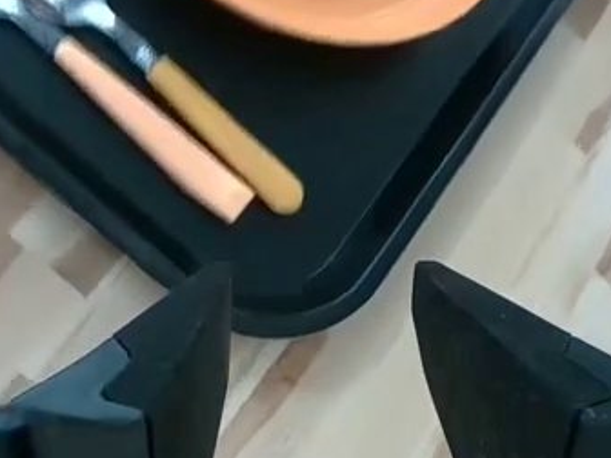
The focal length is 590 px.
[request] What's the distance from the claw tips to the tray located at (371,117) in meters?
[reply] Approx. 0.224 m.
